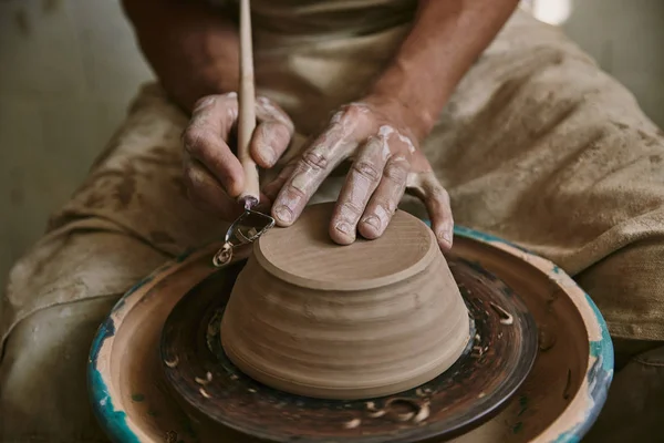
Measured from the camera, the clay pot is 745 mm away.
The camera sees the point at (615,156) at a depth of 924 mm.
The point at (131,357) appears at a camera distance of 844 mm.
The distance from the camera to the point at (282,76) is 1093 mm.
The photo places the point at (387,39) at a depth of 1083 mm.
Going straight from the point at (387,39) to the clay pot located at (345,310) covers 419 mm.
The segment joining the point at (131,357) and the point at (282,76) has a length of 370 mm.
